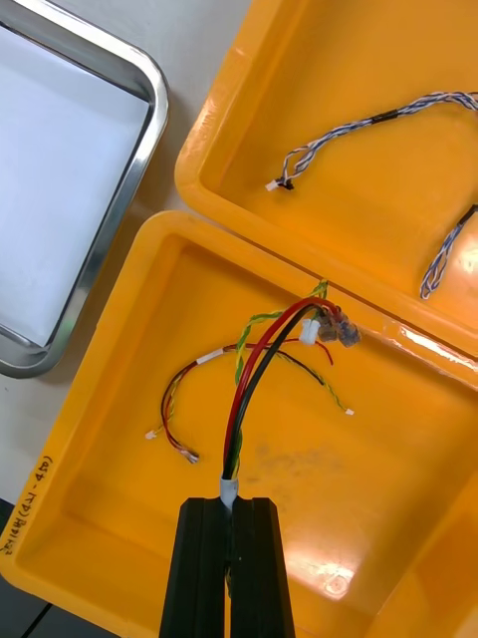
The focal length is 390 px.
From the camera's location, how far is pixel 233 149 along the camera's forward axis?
0.965 feet

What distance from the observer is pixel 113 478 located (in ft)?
1.14

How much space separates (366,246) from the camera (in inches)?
11.97

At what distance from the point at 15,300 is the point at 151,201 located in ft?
0.46

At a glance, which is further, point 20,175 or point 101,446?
point 101,446

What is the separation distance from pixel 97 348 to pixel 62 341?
6.0cm

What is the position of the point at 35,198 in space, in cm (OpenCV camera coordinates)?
(-15.5, -9.5, 30.9)

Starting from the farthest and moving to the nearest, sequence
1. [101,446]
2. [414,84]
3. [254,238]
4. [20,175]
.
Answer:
[101,446]
[20,175]
[414,84]
[254,238]

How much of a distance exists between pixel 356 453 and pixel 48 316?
0.28 m

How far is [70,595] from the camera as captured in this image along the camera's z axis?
0.970ft

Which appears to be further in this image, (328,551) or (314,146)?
(328,551)

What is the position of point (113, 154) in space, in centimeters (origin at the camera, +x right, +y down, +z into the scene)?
(-9.0, -12.7, 30.1)

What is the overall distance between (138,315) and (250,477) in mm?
171

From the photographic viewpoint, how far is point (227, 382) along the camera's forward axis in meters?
0.33

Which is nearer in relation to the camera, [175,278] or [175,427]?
[175,278]

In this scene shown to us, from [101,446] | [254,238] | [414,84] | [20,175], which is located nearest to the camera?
[254,238]

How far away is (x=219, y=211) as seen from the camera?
244 millimetres

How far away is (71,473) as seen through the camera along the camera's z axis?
0.34 metres

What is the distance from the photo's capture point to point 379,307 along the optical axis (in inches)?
9.80

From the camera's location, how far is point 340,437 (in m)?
0.33

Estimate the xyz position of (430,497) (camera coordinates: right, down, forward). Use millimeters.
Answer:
(173, 154, 335)

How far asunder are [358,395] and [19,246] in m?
0.30

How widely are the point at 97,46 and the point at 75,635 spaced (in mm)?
515
